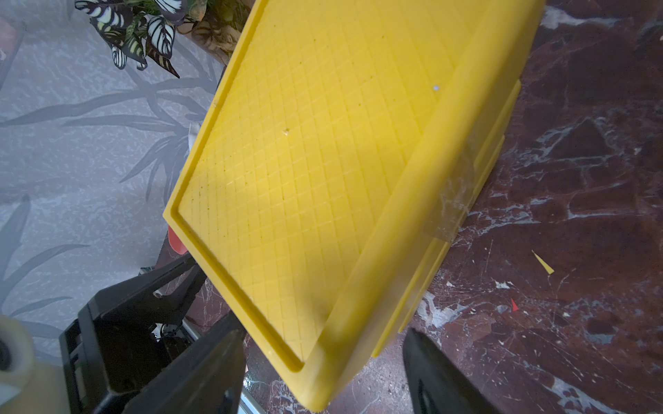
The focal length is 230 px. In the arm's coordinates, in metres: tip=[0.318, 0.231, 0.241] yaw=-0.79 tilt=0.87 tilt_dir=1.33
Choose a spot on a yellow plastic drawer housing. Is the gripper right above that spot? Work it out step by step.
Yellow plastic drawer housing: at (346, 150)
Where the gripper would land: (332, 337)
Gap right in the image ≈ 0.007 m
Gap up in the image ≈ 0.082 m
Image right, in the arm's axes = (cos(yaw), sin(yaw)) = (cos(-0.79), sin(-0.79)) = (0.704, -0.710)
Image up, in the arm's axes = (-sin(yaw), cos(yaw)) = (0.710, 0.704)
Move = gap right * image right + gap up * image up = 0.007 * (0.704, -0.710) + 0.082 * (0.710, 0.704) = (0.063, 0.053) m
Target = tip + move = (0.318, 0.231) + (0.063, 0.053) = (0.381, 0.284) m
Distance to move = sqrt(0.063^2 + 0.053^2) = 0.082 m
Lined up (within 0.02 m)? 0.082 >= 0.02, so no
